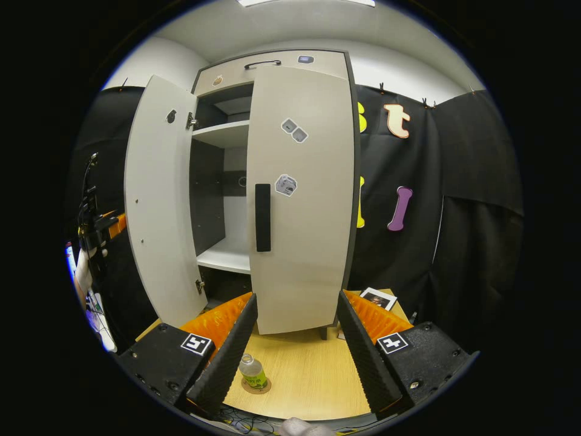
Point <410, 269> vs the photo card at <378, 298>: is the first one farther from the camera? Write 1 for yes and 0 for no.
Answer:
1
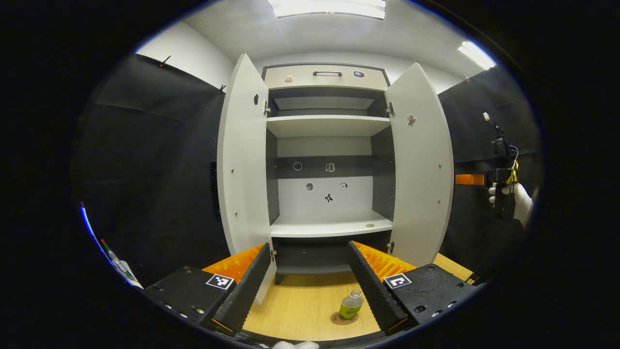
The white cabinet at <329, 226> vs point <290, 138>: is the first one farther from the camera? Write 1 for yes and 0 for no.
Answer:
0
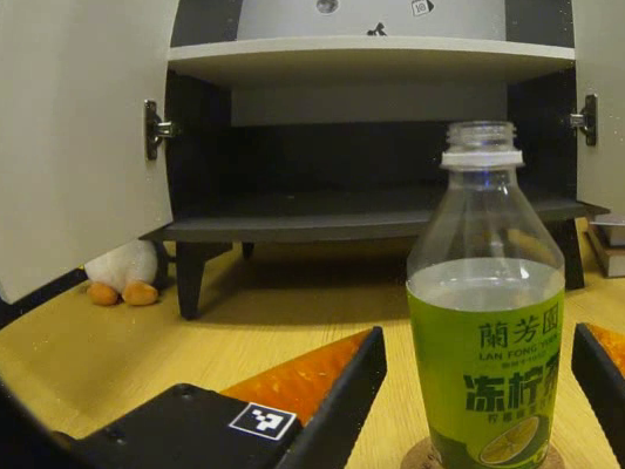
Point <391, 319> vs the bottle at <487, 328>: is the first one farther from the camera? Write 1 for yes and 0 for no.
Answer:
1
